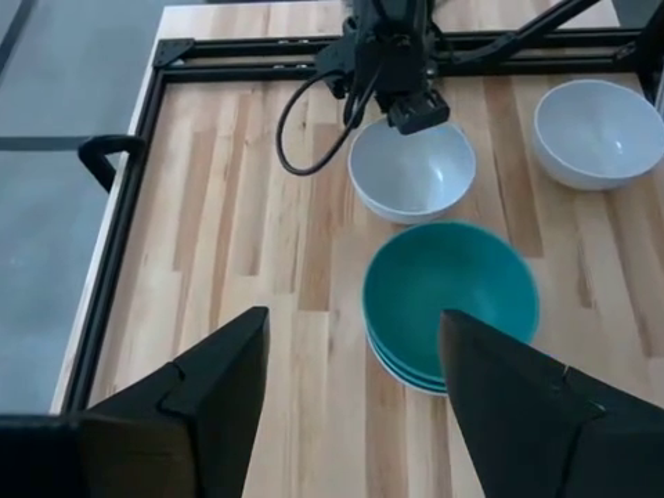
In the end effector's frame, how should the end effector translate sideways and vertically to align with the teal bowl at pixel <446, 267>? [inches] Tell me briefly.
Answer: Go 4.6 inches right and 4.5 inches down.
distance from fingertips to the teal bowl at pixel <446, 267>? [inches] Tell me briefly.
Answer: That's about 14.5 inches.
